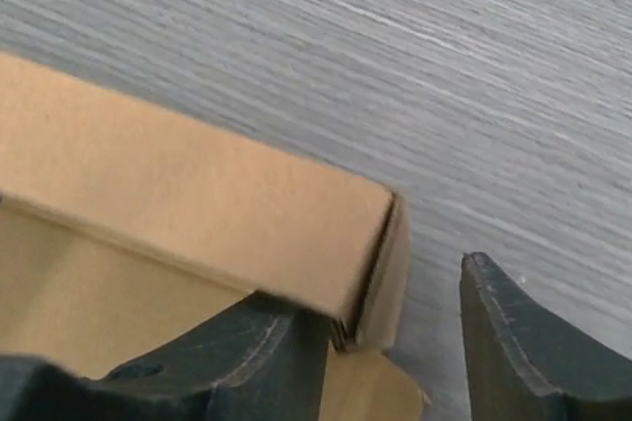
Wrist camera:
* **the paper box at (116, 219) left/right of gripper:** left
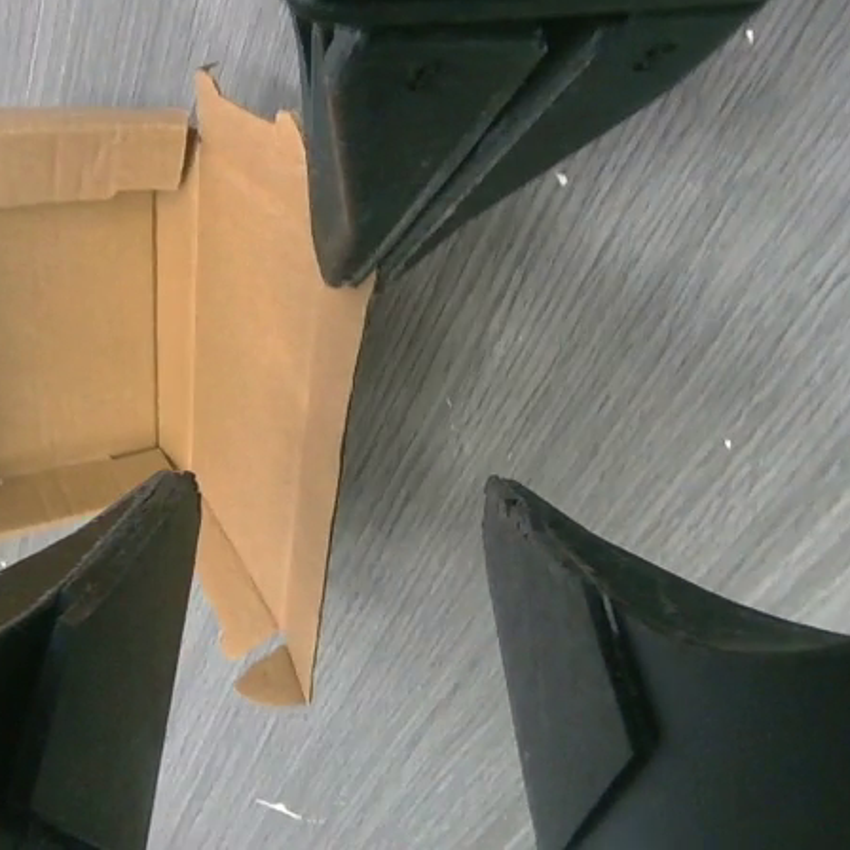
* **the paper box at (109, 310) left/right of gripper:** left
